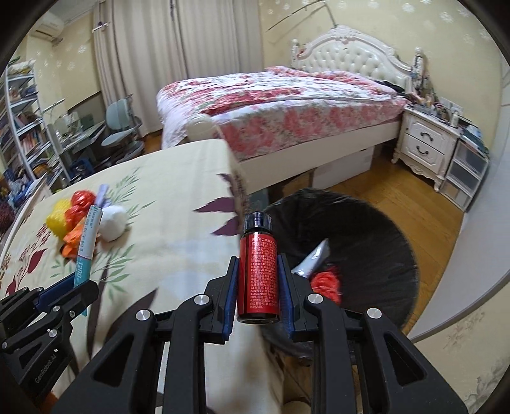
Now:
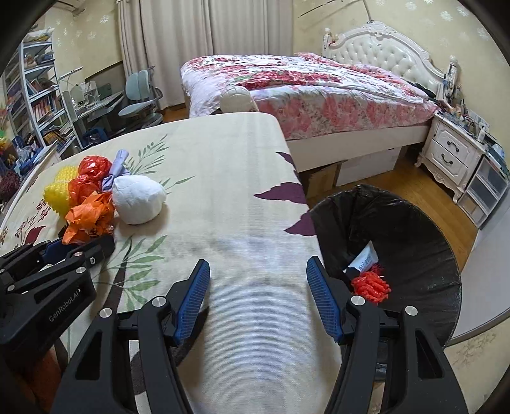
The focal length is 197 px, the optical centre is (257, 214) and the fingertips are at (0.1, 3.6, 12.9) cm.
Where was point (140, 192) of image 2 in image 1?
[113, 218]
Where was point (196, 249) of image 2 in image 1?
[152, 251]
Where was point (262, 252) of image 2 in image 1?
[194, 249]
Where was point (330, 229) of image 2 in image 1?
[278, 231]
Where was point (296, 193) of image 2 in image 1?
[226, 205]
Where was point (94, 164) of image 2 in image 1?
[83, 197]
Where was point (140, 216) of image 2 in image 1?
[114, 234]
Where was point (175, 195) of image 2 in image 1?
[141, 216]
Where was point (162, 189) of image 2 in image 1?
[129, 214]
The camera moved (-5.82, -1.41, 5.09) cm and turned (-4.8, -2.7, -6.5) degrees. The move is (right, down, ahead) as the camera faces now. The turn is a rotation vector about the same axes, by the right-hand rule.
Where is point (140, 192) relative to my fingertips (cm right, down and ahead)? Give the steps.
In image 1: (113, 218)
Lens distortion: too large to triangulate
Estimated depth ≈ 13.3 cm
Right of the camera ≈ -9.2 cm
Down from the camera ≈ -1.7 cm
Offset = (right, down, depth) − fingertips = (-9.2, -1.7, 13.3) − (0.1, 3.6, 12.9) = (-9.3, -5.3, 0.4) cm
If I closed now, would that point be between the fingertips? no
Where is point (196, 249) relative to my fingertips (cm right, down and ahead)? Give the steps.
In image 1: (152, 251)
Lens distortion: too large to triangulate
Estimated depth ≈ 13.5 cm
Right of the camera ≈ -4.4 cm
Down from the camera ≈ 2.6 cm
Offset = (right, down, depth) − fingertips = (-4.4, 2.6, 13.5) − (0.1, 3.6, 12.9) = (-4.5, -1.0, 0.6) cm
If I closed now, would that point be between the fingertips? maybe
